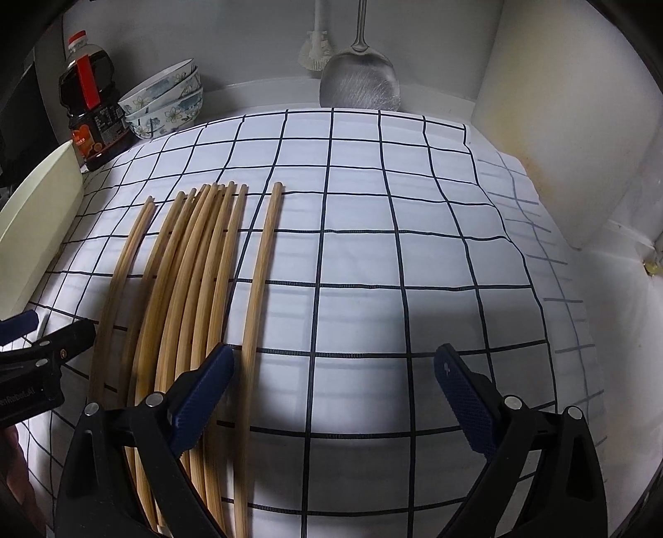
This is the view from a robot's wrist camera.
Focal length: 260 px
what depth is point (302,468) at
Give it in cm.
8.9 cm from the camera.
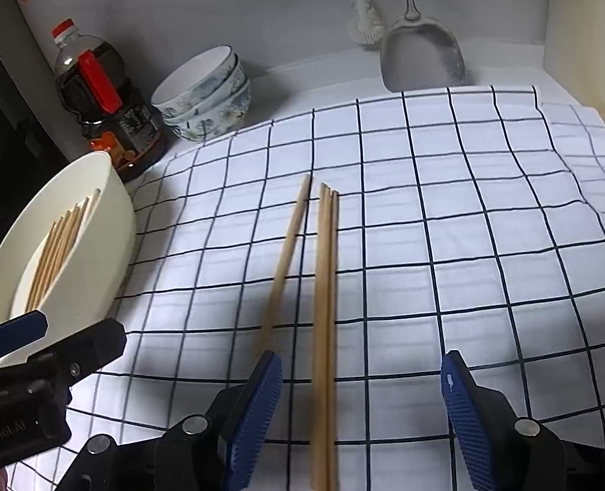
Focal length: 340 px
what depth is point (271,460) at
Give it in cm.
17.6 cm from the camera.
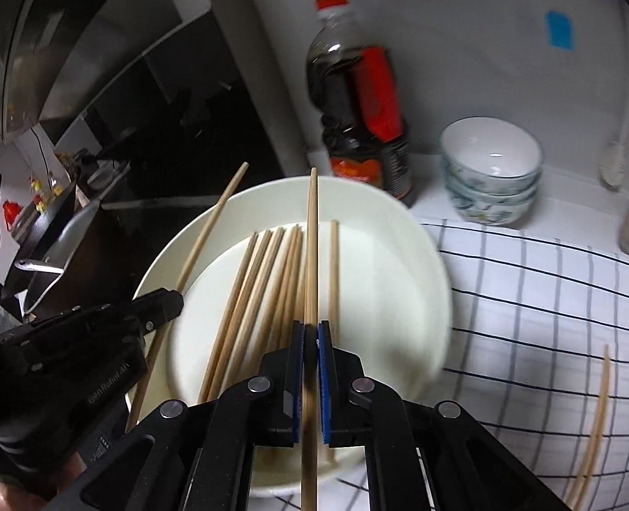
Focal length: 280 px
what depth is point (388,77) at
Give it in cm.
21.0 cm from the camera.
